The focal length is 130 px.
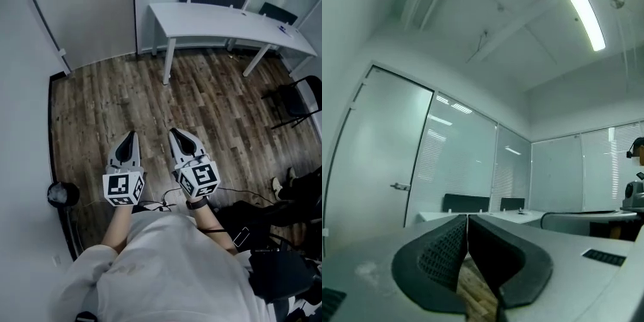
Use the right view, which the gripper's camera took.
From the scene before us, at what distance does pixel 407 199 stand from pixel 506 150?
6.196 ft

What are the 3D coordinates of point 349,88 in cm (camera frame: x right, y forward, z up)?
(-141.8, 83.8, 77.4)

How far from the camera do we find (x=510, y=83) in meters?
2.78

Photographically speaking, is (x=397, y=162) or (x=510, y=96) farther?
(x=510, y=96)

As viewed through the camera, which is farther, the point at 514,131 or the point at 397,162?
the point at 514,131

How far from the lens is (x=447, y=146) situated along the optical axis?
167.9cm

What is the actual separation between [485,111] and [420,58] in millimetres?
1349

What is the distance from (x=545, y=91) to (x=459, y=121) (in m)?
2.59

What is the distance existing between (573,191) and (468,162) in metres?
2.12

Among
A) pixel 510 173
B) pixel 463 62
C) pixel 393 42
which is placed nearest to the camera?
pixel 393 42

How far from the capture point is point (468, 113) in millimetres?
1941

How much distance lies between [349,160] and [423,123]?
3.076 feet

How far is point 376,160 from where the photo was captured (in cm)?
110.5

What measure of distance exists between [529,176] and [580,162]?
1141mm

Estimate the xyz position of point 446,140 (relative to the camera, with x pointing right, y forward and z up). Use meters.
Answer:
(-0.485, 1.671, 0.281)

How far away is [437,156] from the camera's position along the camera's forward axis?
1.57 metres

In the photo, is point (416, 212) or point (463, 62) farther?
point (463, 62)

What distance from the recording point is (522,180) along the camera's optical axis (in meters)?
2.85

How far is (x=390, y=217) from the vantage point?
1167mm

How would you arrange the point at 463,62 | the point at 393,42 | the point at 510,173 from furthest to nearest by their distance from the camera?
1. the point at 510,173
2. the point at 463,62
3. the point at 393,42

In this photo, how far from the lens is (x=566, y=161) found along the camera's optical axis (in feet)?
8.35

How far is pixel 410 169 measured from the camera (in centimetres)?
135.3

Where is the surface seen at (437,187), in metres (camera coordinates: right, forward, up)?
(-0.571, 1.557, -0.338)
